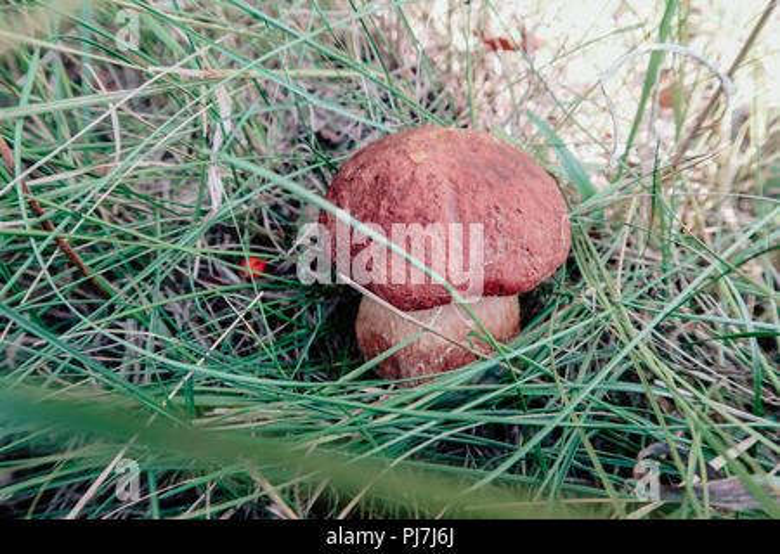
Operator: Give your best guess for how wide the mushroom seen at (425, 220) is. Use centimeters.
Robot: 9.9 centimeters.
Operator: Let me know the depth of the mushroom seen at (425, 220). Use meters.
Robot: 0.220 meters.
